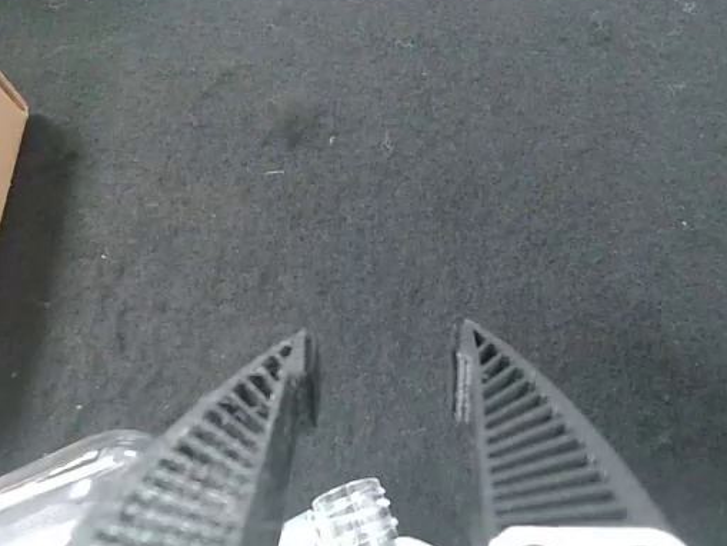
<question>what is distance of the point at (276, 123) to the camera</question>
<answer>roughly 10.0 in</answer>
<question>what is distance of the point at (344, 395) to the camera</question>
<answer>roughly 7.9 in</answer>
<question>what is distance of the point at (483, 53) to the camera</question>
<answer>roughly 10.0 in</answer>
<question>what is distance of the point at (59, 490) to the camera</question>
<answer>roughly 7.3 in</answer>
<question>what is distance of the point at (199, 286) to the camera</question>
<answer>roughly 8.9 in</answer>
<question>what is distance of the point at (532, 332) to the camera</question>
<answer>roughly 7.9 in</answer>
